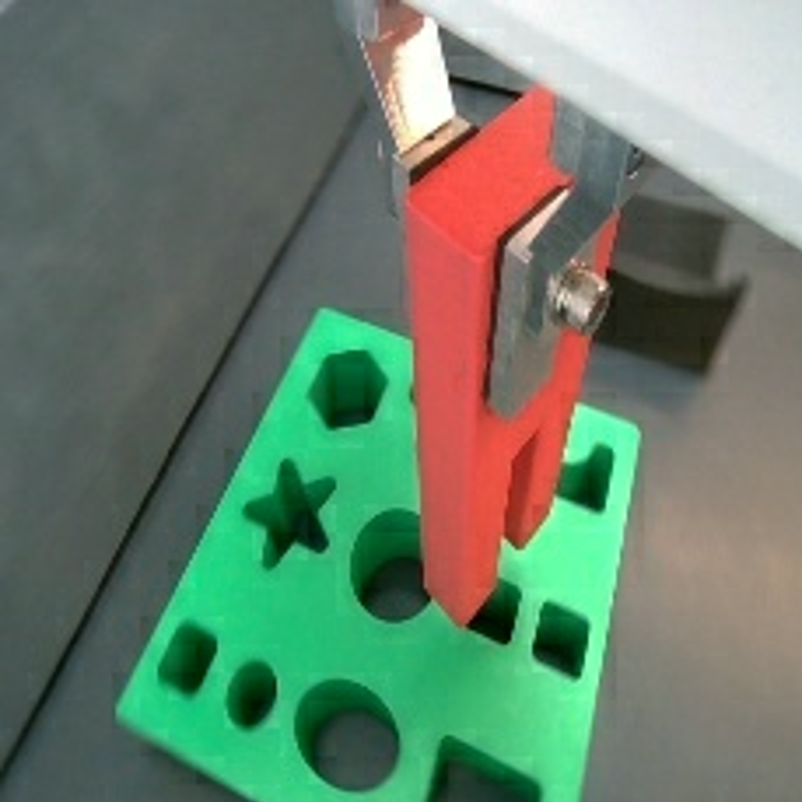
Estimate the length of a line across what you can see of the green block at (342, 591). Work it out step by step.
Real size: about 22.7 cm
Edges: (204, 539), (597, 688)
Size in the image = sqrt((597 - 204)^2 + (688 - 539)^2) = 420 px
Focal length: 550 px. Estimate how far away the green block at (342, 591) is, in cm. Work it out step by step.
Distance = focal length * real size / size in the image = 550 * 22.7 / 420 = 29.7 cm
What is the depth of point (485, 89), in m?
0.59
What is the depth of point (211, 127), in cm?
43.8
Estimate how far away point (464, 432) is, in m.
0.15
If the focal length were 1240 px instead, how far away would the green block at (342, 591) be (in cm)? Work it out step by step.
Distance = focal length * real size / size in the image = 1240 * 22.7 / 420 = 67.0 cm
